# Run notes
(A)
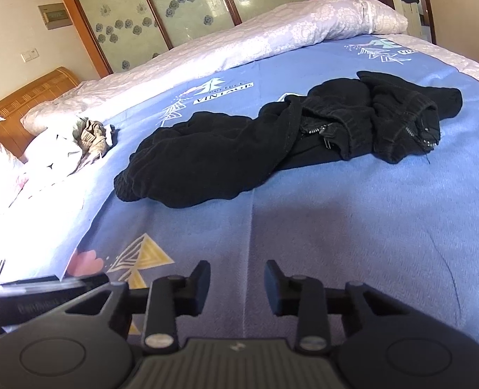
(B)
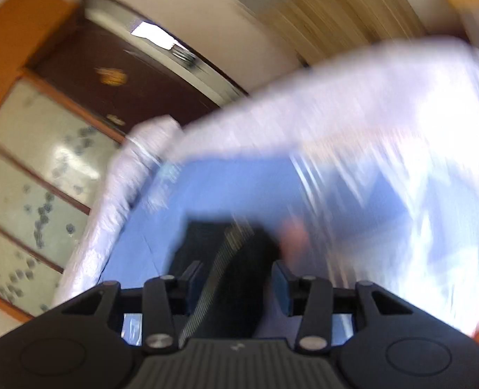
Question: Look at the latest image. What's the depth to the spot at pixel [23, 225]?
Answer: 168.5 centimeters

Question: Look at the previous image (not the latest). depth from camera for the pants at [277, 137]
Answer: 25.6 centimeters

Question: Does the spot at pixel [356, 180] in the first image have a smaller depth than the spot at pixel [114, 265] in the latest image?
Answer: yes

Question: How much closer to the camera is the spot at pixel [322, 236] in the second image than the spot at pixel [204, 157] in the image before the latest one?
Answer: 8.3 centimeters

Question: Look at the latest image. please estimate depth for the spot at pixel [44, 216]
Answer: 178.6 centimeters

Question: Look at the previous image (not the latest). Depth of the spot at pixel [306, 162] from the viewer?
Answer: 27.7 centimeters

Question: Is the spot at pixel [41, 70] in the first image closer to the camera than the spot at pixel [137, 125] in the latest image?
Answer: yes

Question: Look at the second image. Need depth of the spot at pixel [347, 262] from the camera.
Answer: 15.9 centimeters

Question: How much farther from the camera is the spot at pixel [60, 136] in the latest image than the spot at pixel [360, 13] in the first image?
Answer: 112.2 centimeters

